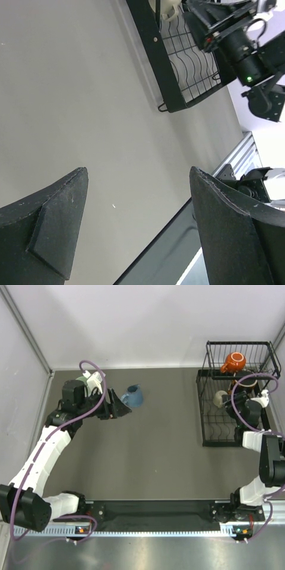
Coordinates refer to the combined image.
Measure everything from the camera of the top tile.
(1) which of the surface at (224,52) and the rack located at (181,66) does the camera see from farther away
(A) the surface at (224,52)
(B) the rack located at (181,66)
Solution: B
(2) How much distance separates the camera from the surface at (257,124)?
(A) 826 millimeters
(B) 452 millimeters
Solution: A
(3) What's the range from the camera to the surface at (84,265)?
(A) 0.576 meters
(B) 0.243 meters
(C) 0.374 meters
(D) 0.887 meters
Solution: C
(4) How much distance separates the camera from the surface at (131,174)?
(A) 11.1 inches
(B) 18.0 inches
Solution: B
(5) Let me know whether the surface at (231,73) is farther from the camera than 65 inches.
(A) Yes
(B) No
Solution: B
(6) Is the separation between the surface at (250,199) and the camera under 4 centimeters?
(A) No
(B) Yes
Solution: A
